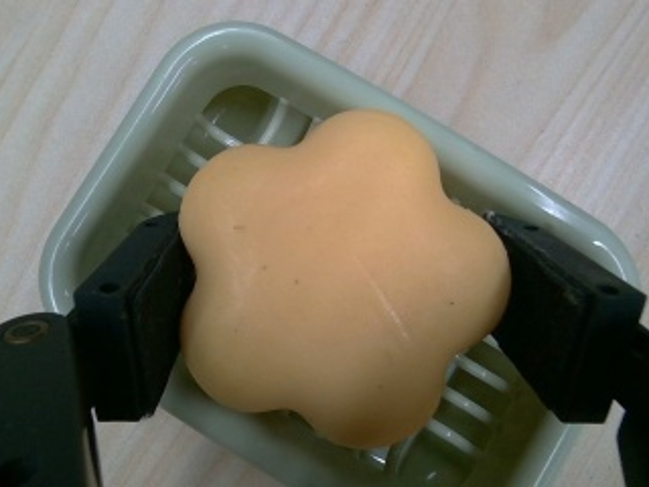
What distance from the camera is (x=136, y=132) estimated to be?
0.328 ft

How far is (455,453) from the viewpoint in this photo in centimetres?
11.8

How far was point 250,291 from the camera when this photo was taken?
7.5 cm

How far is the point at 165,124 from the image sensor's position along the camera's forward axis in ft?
0.34

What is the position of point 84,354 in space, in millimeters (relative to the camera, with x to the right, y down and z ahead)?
(-38, 18, 68)

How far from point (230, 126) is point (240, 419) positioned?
74 millimetres

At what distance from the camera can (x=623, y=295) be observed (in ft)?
0.23

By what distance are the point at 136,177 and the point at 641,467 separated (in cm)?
11.0

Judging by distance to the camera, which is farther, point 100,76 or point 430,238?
point 100,76

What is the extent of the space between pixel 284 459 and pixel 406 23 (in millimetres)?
126

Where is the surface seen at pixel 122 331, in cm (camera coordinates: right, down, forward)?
(-3.1, 1.4, 6.6)

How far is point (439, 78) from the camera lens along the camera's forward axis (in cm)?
13.4

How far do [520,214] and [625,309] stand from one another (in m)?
0.04

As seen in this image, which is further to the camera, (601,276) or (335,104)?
(335,104)

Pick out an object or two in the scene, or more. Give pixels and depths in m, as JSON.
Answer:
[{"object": "orange flower-shaped soap", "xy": [337, 295], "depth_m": 0.075}, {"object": "pale green slotted soap dish", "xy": [104, 203], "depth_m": 0.100}]

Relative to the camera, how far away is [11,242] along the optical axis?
4.96 inches

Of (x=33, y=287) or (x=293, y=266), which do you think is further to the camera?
(x=33, y=287)

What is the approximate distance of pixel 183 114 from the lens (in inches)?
4.23
